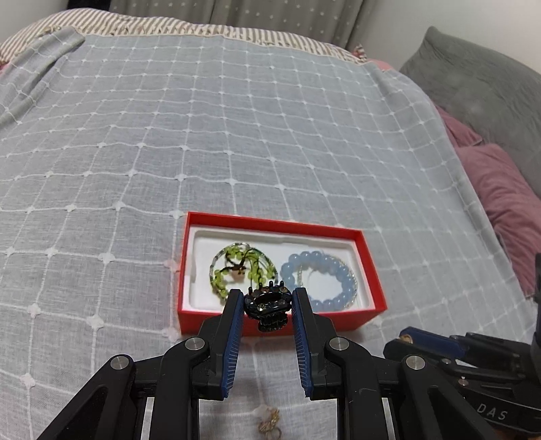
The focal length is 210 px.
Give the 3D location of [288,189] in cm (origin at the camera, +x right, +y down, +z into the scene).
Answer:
(2.5, -5.5, 36.1)

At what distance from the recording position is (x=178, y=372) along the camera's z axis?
6.3cm

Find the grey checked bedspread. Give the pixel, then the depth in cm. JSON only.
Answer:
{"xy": [237, 135], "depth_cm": 42.9}

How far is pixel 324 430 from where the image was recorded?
6.29 inches

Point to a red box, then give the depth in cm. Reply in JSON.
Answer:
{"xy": [370, 267], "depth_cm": 23.2}

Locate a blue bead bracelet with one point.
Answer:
[325,276]

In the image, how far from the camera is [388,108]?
25.22 inches

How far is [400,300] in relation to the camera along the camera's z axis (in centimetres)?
27.8

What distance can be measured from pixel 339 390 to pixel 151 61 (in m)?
0.80

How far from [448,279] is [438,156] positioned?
389 millimetres

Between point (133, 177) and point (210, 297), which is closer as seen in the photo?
point (210, 297)

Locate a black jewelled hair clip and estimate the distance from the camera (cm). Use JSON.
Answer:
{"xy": [269, 306], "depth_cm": 11.5}

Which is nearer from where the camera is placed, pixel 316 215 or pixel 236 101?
pixel 316 215

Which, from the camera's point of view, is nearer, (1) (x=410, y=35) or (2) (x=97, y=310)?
(2) (x=97, y=310)

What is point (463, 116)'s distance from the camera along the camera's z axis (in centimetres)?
82.2

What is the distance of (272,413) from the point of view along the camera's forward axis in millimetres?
164

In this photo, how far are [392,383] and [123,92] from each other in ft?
2.26

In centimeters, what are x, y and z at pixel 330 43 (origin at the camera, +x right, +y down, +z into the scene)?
(54.3, -168.4, 177.3)

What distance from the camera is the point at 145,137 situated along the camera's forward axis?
36.0 centimetres

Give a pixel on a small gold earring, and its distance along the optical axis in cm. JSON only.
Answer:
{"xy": [269, 423], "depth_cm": 15.7}

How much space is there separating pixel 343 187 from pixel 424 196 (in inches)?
8.96

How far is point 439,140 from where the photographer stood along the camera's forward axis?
546mm

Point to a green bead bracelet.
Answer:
(242, 267)
